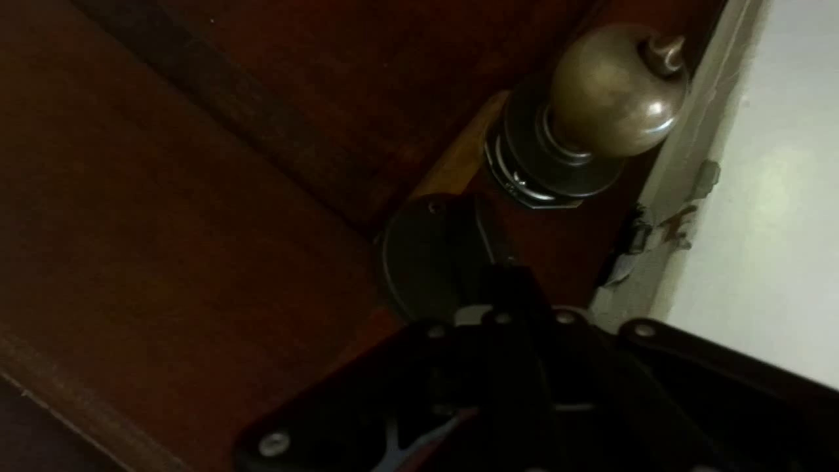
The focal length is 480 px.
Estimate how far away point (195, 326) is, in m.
0.158
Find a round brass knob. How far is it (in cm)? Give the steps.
Pixel: (619, 84)
Edges: (619, 25), (619, 157)
Apparent size = 157 - 25 = 132 px
Actual size: about 5.0 cm
Depth = focal length * actual size / apparent size = 480 * 5.0 / 132 = 18.2 cm
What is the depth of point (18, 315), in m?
0.143
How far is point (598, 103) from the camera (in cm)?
18.4
